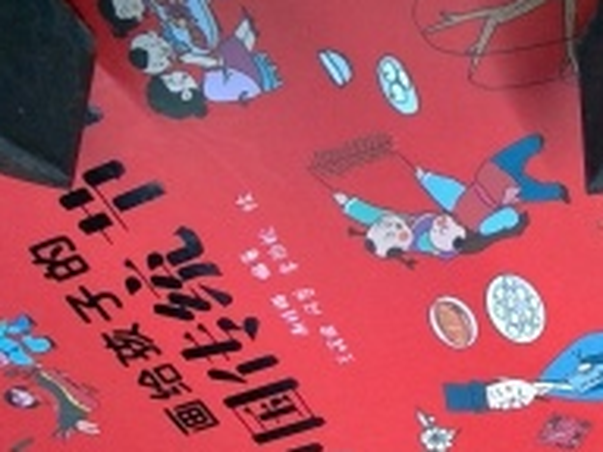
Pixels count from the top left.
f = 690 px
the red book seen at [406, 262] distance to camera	122 mm
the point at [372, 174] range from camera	113 mm
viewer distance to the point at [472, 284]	123 mm
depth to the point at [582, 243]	115 mm
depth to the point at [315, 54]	103 mm
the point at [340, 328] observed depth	132 mm
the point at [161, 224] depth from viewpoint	124 mm
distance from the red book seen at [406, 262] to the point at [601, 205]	35 mm
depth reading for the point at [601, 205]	111 mm
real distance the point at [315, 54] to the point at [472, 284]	51 mm
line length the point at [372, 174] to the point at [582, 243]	40 mm
